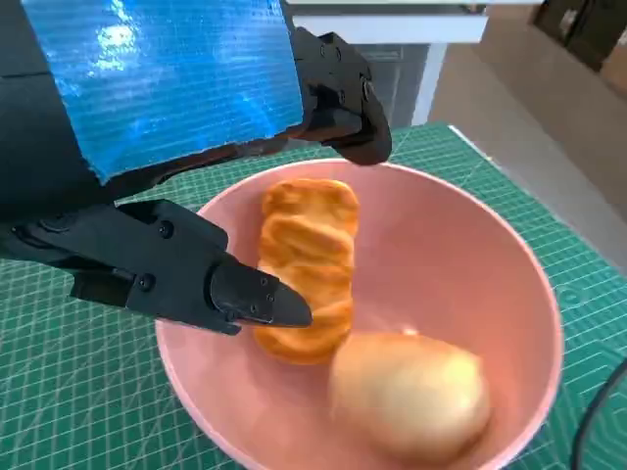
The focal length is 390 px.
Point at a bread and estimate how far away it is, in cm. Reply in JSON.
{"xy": [310, 214], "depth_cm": 20.8}
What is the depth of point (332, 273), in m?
0.20
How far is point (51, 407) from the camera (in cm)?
23.6
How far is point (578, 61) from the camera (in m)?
2.19
